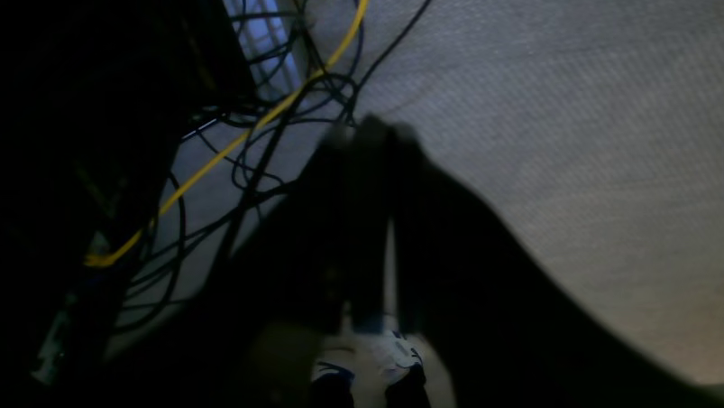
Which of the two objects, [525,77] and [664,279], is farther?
[664,279]

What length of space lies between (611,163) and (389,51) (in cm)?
34.3

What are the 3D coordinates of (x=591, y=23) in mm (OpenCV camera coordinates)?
(246, -195, 514)

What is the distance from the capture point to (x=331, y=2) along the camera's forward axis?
49.7cm

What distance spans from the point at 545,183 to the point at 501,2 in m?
0.271

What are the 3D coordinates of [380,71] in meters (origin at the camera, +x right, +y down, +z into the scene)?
(0.020, -0.149, 0.550)

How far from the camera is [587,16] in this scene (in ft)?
1.671

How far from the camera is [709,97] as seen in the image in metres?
0.579

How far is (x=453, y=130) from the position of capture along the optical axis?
23.79 inches

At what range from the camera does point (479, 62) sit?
54.4 cm

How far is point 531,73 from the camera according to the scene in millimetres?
554

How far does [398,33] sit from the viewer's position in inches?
20.65

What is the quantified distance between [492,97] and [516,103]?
0.031 m

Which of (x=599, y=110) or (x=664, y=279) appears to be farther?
(x=664, y=279)

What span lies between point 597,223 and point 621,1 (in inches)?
13.42

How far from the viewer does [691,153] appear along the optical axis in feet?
2.089

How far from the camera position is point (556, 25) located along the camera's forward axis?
51.7 centimetres

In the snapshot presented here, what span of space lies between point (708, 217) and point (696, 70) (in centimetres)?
27.7

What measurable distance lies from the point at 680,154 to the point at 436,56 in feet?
1.213

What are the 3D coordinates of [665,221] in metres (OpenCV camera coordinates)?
(0.458, 0.026, 0.727)
